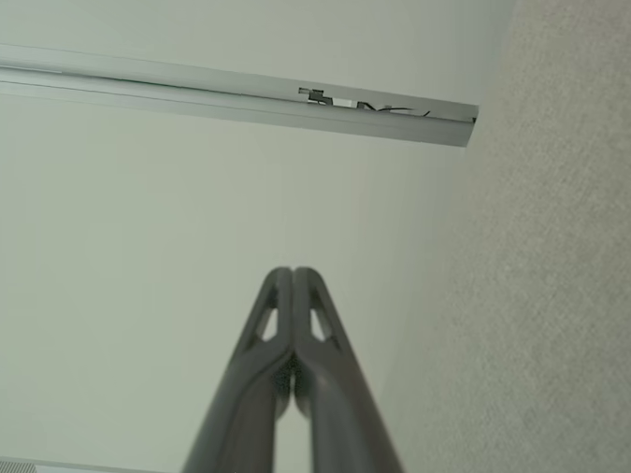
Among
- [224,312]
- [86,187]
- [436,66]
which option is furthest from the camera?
[224,312]

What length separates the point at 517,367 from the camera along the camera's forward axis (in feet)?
0.84

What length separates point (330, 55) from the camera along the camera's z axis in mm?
633

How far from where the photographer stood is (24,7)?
592mm

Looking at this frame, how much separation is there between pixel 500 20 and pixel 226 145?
1.346 ft

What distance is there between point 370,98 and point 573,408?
537 mm

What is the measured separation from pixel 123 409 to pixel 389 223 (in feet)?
2.50

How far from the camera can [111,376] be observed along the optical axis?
3.202ft

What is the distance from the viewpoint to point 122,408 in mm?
1039

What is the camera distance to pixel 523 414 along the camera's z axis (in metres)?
0.25

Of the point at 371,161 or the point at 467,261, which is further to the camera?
the point at 371,161

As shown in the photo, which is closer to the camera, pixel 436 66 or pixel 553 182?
pixel 553 182

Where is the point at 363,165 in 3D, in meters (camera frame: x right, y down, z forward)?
(0.073, -0.110, 0.719)

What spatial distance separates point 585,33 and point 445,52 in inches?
16.49

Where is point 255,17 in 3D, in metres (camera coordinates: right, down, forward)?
(-0.079, -0.287, 0.606)

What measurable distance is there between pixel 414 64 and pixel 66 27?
472mm

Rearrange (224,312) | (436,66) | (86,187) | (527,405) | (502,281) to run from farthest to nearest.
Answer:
(224,312) > (86,187) > (436,66) > (502,281) > (527,405)

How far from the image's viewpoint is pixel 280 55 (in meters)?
0.63

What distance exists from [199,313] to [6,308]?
1.259 feet

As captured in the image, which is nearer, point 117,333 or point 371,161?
point 371,161

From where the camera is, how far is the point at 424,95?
0.67 metres

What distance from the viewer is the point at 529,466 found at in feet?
0.77

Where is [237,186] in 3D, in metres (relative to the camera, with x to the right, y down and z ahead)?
(-0.125, -0.082, 0.735)
